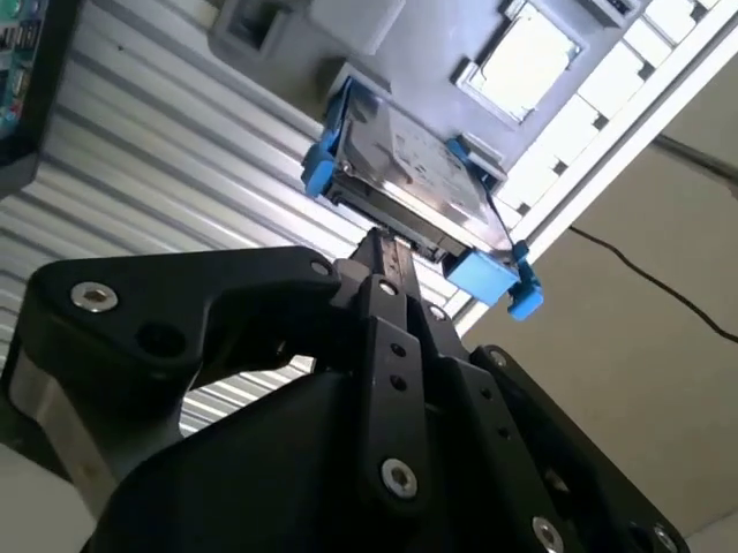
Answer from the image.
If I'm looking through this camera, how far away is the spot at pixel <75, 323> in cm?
Around 6.6 cm
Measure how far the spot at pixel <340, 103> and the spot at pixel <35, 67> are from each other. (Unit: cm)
Around 19.7 cm
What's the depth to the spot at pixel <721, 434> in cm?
Around 173.2 cm
